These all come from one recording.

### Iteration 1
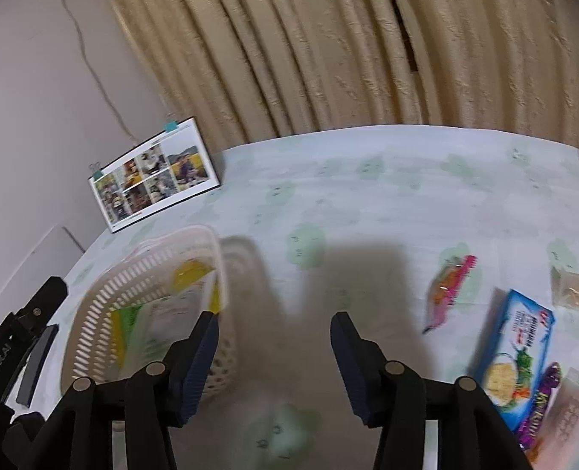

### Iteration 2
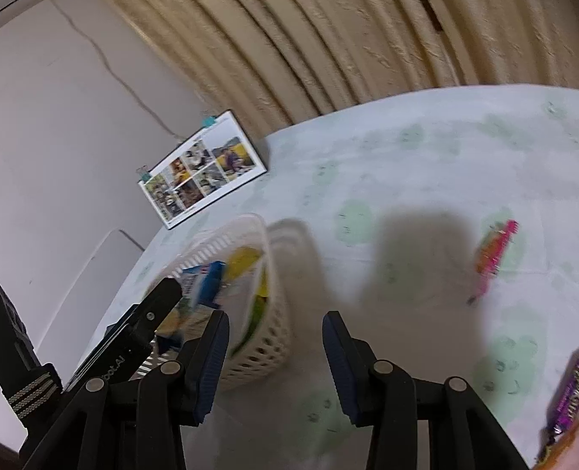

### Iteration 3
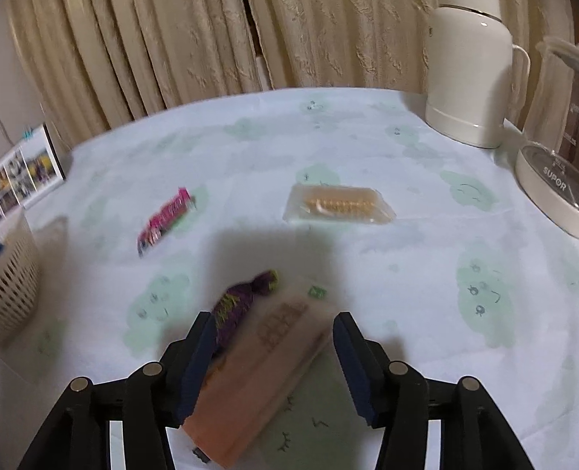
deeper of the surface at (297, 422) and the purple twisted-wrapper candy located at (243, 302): purple twisted-wrapper candy located at (243, 302)
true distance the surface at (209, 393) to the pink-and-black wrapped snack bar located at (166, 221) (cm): 15.2
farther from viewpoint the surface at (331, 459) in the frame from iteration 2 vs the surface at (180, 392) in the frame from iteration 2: surface at (331, 459) in the frame from iteration 2
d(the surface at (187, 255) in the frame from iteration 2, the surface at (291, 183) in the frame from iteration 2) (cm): 20.1
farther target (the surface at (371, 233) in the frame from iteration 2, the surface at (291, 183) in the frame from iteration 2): surface at (291, 183) in the frame from iteration 2
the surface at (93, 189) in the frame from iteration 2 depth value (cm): 81.1
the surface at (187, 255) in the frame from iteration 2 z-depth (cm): 27.1
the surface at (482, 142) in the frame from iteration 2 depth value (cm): 23.2
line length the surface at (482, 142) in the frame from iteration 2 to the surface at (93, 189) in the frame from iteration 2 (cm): 115.5
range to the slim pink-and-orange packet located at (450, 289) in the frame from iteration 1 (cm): 16.1
